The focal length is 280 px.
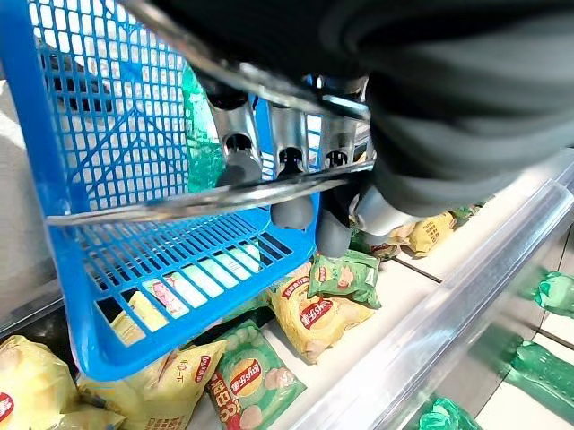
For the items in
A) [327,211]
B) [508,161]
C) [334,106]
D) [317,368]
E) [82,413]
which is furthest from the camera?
[317,368]

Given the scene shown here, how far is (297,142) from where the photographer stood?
0.427ft

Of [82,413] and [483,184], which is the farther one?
[82,413]

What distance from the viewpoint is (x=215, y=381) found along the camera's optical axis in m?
0.53

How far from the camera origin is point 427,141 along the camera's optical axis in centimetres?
6.0

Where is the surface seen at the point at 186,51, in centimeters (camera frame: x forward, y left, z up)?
(6.3, 2.4, 4.0)

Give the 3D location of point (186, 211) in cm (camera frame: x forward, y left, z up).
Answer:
(8.6, 3.3, 0.6)

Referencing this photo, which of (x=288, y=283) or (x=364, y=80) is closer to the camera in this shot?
(x=364, y=80)

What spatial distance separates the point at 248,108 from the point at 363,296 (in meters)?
0.62

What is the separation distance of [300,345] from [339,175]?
520 mm

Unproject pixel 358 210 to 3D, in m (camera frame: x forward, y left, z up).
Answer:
(0.108, -0.025, 0.008)

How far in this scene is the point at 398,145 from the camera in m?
0.07

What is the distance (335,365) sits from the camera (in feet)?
1.87

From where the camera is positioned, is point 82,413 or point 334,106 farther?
point 82,413

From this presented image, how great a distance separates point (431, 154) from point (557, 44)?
0.085ft

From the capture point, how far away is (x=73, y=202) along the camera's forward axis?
289mm

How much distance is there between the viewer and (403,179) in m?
0.08

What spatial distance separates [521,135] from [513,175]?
1.8cm

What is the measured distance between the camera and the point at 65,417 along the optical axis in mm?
344

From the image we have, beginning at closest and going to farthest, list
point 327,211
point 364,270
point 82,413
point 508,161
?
point 508,161, point 327,211, point 82,413, point 364,270

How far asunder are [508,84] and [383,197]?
0.158ft

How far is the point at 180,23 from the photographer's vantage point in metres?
0.06

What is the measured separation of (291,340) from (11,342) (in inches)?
17.05
